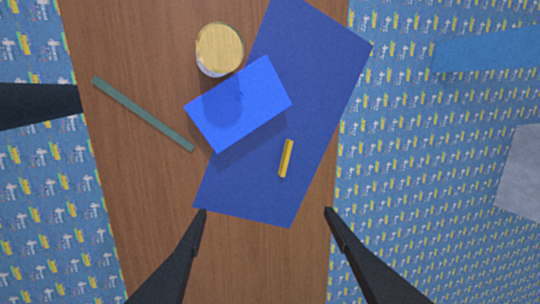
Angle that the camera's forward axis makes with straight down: 25 degrees
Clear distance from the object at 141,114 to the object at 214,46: 123 millimeters
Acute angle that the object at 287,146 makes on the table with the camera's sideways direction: 77 degrees
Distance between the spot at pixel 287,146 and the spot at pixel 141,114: 296 millimeters
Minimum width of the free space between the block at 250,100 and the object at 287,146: 73 millimeters
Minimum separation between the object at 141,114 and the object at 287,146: 195 millimeters
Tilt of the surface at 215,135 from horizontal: 0 degrees
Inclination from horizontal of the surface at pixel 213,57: 0 degrees
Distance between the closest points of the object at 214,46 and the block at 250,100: 9 millimeters
